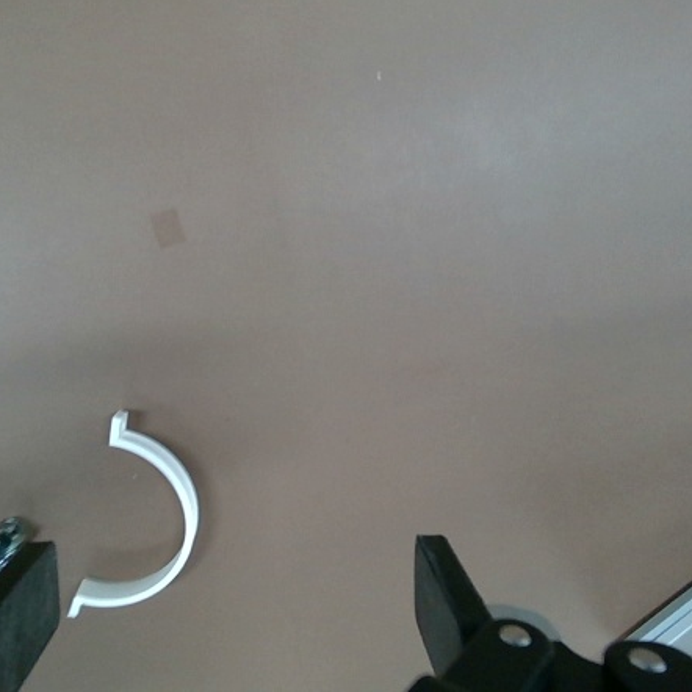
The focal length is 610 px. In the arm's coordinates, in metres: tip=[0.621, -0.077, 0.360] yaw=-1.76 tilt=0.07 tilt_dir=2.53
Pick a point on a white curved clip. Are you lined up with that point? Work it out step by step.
White curved clip: pixel (190, 520)
Going straight down, the gripper lands at: (278, 330)
Error right in the image ≈ -0.079 m
Error up in the image ≈ -0.166 m
Image right, in the arm's axes = (cos(yaw), sin(yaw)) = (cos(-1.76), sin(-1.76)) = (-0.188, -0.982)
Image up, in the arm's axes = (-sin(yaw), cos(yaw)) = (0.982, -0.188)
Move = error right × image right + error up × image up = -0.079 × (-0.188, -0.982) + (-0.166) × (0.982, -0.188) = (-0.148, 0.109) m
New position = tip + move = (0.621, -0.077) + (-0.148, 0.109) = (0.473, 0.032) m
Length of the move = √((-0.148)² + 0.109²) = 0.184 m
Lined up (within 0.02 m)? 0.184 ≥ 0.02, so no
